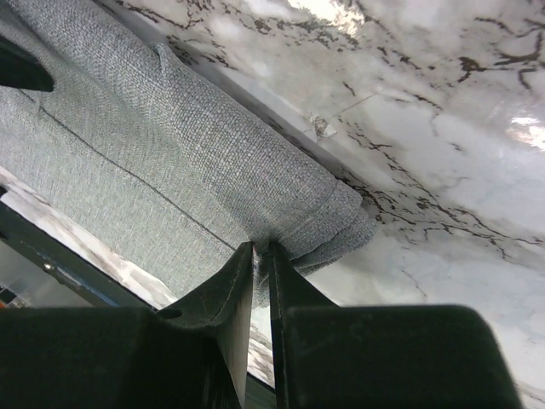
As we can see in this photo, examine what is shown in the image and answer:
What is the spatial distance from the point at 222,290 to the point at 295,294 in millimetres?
20

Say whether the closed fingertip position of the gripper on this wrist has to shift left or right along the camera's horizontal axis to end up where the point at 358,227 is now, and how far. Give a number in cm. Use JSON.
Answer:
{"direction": "right", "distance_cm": 3.5}

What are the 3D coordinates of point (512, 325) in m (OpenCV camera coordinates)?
(0.088, 0.045, 0.123)

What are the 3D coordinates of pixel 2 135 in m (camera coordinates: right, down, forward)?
(-0.161, -0.042, 0.195)

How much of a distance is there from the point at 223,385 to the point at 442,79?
0.091 meters

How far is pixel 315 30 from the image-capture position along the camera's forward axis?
8.7 centimetres

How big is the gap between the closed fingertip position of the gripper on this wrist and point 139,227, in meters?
0.084

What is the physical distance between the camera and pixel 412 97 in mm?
87

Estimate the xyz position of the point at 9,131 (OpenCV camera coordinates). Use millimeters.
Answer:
(-151, -42, 188)

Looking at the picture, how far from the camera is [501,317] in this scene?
123 millimetres

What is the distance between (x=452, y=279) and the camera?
12.2 cm

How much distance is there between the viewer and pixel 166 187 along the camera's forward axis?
0.158 metres

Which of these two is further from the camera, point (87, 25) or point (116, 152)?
point (116, 152)

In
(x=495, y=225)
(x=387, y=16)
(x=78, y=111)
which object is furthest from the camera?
(x=78, y=111)

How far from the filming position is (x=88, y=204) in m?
0.202

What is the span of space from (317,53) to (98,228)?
0.184 meters

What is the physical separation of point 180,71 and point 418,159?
0.080 m

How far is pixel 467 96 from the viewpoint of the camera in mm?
81

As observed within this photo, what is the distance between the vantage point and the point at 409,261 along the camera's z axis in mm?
126

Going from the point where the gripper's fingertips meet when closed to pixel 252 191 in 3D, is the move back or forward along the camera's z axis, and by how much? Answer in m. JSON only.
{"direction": "back", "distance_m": 0.029}

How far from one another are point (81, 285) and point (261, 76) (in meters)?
0.385

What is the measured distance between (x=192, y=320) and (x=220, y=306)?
0.045ft

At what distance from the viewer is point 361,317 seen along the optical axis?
3.3 centimetres

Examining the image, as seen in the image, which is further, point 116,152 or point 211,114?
point 116,152

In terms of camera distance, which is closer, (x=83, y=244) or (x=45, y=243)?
(x=83, y=244)

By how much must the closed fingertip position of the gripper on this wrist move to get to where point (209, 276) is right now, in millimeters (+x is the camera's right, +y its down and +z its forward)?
(-31, 20, 40)

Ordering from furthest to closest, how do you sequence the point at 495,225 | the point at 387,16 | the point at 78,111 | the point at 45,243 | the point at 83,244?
the point at 45,243
the point at 83,244
the point at 78,111
the point at 495,225
the point at 387,16
